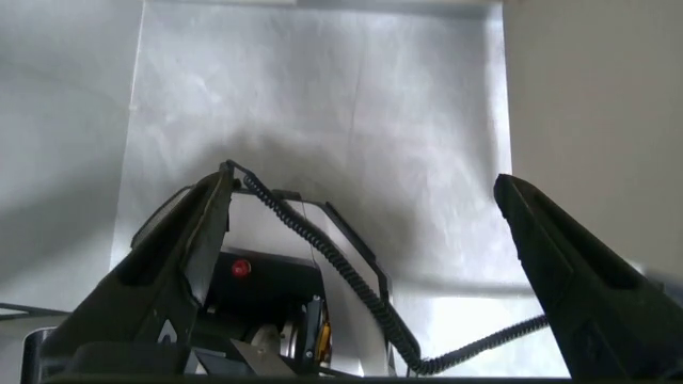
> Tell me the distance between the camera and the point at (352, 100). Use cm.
77.7 centimeters.
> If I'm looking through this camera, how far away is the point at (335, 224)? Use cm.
53.1 centimeters.
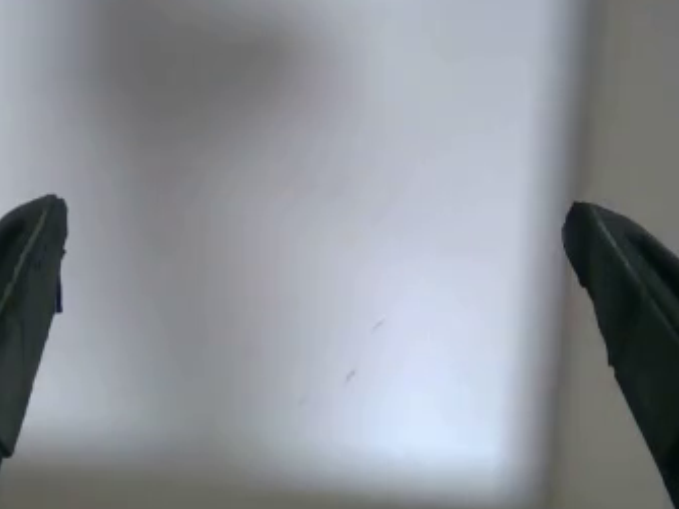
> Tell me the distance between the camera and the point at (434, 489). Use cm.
35.2 centimeters.
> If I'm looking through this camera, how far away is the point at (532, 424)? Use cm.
35.6 centimeters.
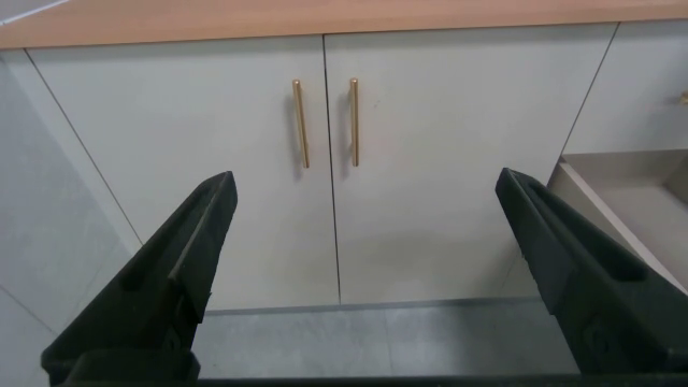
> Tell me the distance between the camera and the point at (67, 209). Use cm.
57.4 centimeters.
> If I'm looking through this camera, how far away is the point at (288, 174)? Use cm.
61.6 centimeters.
